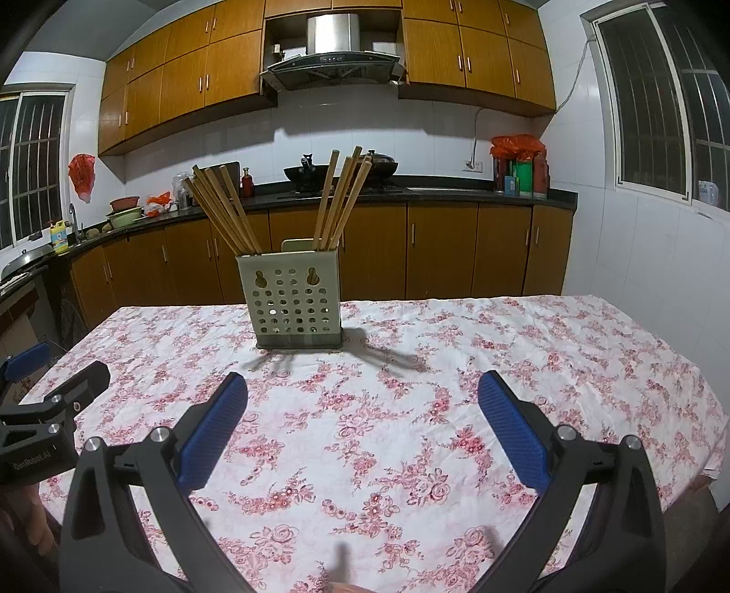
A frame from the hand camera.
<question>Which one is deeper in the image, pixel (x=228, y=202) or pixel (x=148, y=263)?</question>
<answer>Pixel (x=148, y=263).</answer>
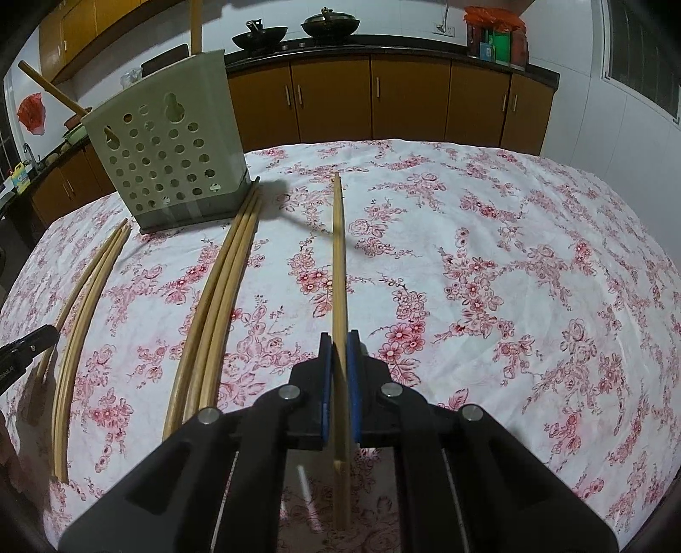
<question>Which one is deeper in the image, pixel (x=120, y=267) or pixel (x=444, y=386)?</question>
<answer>Pixel (x=120, y=267).</answer>
